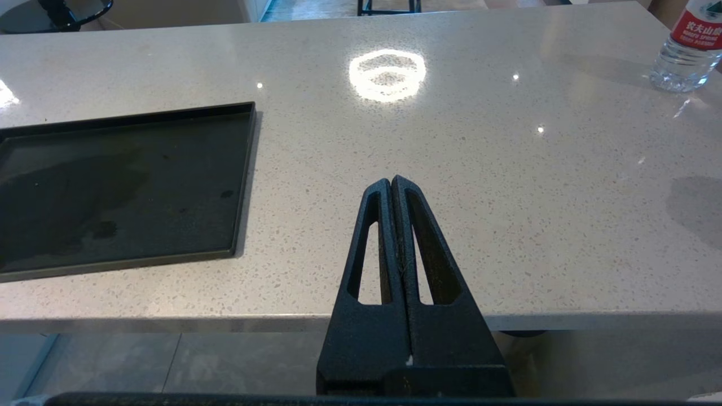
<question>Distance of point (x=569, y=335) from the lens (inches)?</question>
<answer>roughly 33.0 inches</answer>
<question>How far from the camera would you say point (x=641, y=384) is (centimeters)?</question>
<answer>roughly 61.7 centimeters</answer>
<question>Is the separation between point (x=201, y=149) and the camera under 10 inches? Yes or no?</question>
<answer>no</answer>
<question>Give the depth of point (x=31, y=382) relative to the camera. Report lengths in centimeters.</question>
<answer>roughly 104.6 centimeters</answer>
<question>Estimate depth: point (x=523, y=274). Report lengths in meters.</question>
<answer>roughly 0.327 meters</answer>
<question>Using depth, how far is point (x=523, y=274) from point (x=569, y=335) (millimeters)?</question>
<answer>roughly 658 millimeters</answer>
